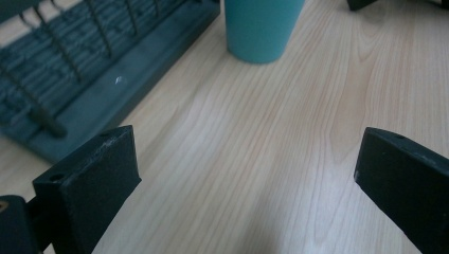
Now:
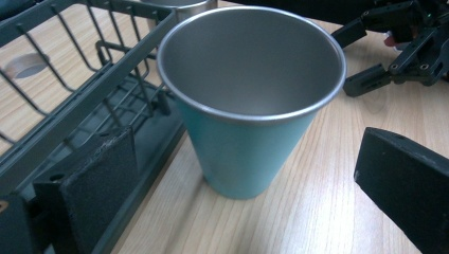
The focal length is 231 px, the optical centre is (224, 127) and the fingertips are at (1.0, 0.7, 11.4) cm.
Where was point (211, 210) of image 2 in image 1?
[229, 73]
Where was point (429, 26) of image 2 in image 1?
out of view
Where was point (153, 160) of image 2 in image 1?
[188, 30]
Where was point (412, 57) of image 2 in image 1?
out of view
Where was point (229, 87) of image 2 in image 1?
out of view
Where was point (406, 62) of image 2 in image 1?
out of view
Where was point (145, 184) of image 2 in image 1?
[178, 49]
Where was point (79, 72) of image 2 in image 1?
out of view
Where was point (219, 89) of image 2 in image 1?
out of view
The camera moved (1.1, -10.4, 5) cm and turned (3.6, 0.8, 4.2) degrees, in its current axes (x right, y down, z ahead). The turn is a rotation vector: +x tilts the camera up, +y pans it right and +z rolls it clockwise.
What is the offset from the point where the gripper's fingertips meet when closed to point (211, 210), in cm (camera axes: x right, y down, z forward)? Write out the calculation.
In image 1: (229, 73)
Lens distortion: small
With the camera's turn undone = (229, 73) rotated by (-3.6, -0.8, -4.2) degrees = (222, 88)
Shift in y = 88 − 210 = -122 px
Pixels from centre = 88 − 127 = -39 px
Depth = (focal length × move down − pixels from centre × move ahead) / shift = (231 × (-10.4) − (-39) × 5) / (-122) = (-2402.4 − (-195)) / (-122) = -2207.4 / (-122) = 18.1 cm
Right of the camera = (x − centre x) × depth / focal length = (211 − 224) × 18.1 / 231 = -1.0 cm
Down from the camera = (y − centre y) × depth / focal length = (210 − 127) × 18.1 / 231 = 6.5 cm
Offset = (right, down, depth) − fingertips = (-1.0, 6.5, 18.1) − (1.0, 0.7, 11.4) = (-2.0, 5.8, 6.7) cm
Is that point where the fingertips would close? no
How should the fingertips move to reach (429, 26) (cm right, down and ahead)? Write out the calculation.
In image 1: out of view, so can't triangulate
Depth ≈ 20.6 cm
Right of the camera = (x − centre x) × depth / focal length = (429 − 224) × 20.6 / 231 = 18.3 cm
Down from the camera = (y − centre y) × depth / focal length = (26 − 127) × 20.6 / 231 = -9.0 cm
Offset = (right, down, depth) − fingertips = (18.3, -9.0, 20.6) − (1.0, 0.7, 11.4) = (17.3, -9.7, 9.2) cm
Is that point where the fingertips would close? no
